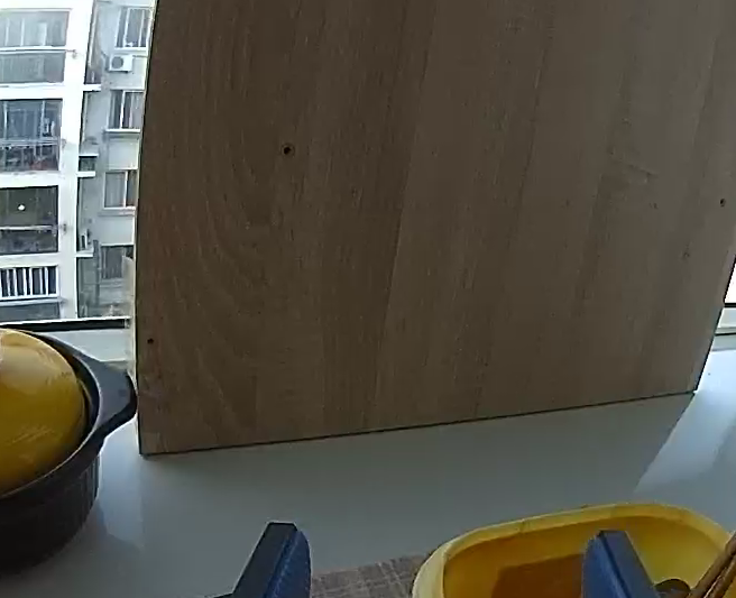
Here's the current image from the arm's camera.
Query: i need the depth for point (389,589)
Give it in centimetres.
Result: Around 37.5 centimetres.
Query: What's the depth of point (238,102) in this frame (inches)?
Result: 15.5 inches or so.
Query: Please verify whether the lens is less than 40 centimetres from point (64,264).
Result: Nope
